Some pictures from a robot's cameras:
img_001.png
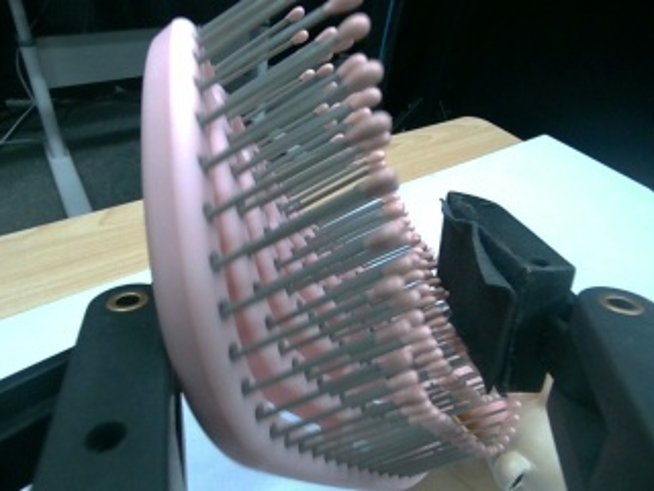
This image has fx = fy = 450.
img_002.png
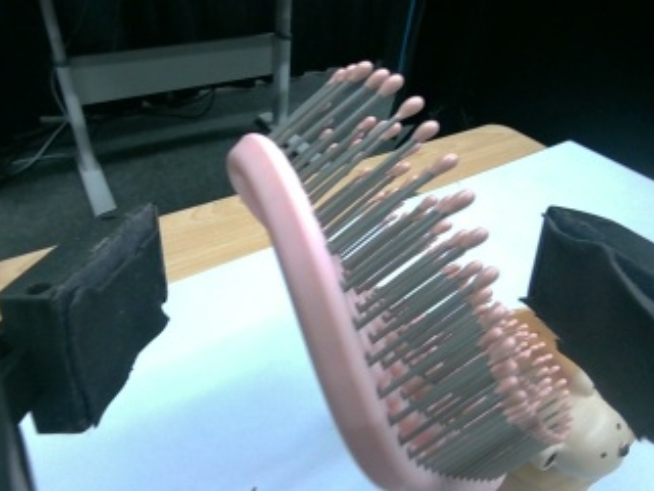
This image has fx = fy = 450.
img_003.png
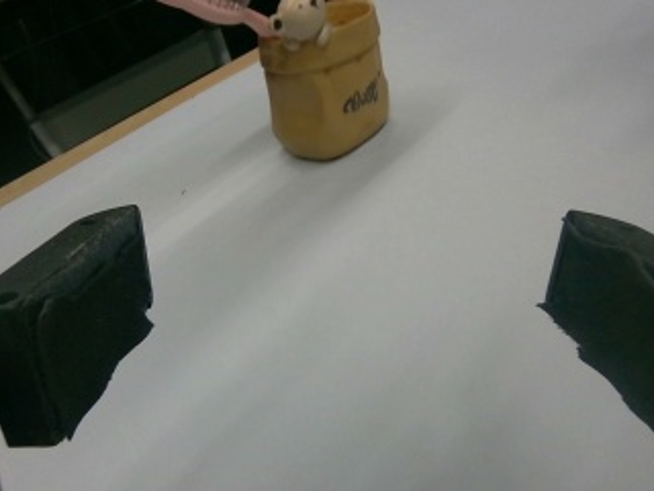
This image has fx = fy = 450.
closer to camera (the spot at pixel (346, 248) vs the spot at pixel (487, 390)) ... The spot at pixel (487, 390).
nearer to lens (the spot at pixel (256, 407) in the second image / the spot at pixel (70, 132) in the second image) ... The spot at pixel (256, 407) in the second image.
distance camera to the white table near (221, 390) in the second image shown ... 24 centimeters.
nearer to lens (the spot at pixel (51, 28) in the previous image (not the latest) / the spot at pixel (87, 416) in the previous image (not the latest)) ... The spot at pixel (87, 416) in the previous image (not the latest).
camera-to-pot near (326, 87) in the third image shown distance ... 26 centimeters.
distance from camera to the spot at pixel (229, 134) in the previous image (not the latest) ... 185 centimeters.
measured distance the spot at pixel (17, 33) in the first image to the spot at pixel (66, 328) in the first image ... 133 centimeters.
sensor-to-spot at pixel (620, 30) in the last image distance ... 35 centimeters.
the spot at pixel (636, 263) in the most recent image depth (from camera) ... 7 centimeters.
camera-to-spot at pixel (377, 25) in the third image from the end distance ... 218 centimeters.
